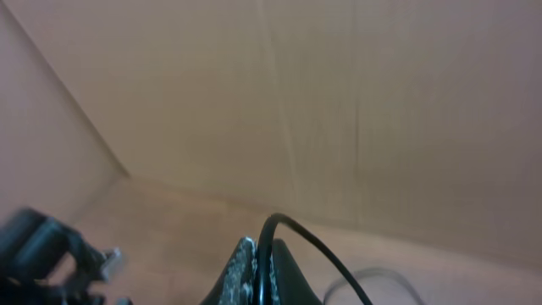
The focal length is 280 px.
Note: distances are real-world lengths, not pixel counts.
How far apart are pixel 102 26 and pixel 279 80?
1.286 feet

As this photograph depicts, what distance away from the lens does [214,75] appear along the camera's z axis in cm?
51.9

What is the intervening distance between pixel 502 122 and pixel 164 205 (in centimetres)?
85.1

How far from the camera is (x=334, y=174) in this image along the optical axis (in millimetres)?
570

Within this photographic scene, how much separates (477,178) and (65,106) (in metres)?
1.079

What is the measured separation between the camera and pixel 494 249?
0.532 m

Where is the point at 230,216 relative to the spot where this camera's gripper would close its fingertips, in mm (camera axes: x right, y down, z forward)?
(-107, 150, 683)

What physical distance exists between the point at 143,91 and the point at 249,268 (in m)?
0.665

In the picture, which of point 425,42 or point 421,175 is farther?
point 421,175

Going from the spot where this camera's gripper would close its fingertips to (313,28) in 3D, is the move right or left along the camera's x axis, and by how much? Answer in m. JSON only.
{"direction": "right", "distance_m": 0.063}

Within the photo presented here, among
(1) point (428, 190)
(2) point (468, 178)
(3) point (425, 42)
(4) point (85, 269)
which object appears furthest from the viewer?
(1) point (428, 190)

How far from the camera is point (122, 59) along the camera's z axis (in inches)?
23.58

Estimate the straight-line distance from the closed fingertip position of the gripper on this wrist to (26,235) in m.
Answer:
0.327

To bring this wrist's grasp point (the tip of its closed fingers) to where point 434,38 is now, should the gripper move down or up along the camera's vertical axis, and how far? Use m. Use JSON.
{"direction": "up", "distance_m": 0.173}

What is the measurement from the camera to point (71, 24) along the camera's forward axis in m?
0.595

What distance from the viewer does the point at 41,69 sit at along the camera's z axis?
78.8 centimetres

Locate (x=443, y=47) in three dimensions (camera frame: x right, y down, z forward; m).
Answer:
(0.217, -0.128, 0.338)

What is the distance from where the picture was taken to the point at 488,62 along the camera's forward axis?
32.9cm

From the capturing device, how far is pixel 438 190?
1.614 feet

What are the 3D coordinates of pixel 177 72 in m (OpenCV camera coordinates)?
(-0.185, -0.159, 0.555)

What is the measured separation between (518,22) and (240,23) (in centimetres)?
34.5

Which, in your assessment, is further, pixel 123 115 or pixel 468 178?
pixel 123 115

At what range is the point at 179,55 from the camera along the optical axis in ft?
1.707

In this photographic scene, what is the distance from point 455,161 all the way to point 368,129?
14.4 centimetres

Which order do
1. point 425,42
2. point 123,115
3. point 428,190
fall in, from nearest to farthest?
point 425,42
point 428,190
point 123,115

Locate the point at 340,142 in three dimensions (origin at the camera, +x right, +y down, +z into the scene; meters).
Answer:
(0.132, -0.015, 0.509)

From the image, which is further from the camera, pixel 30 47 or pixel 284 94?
pixel 30 47
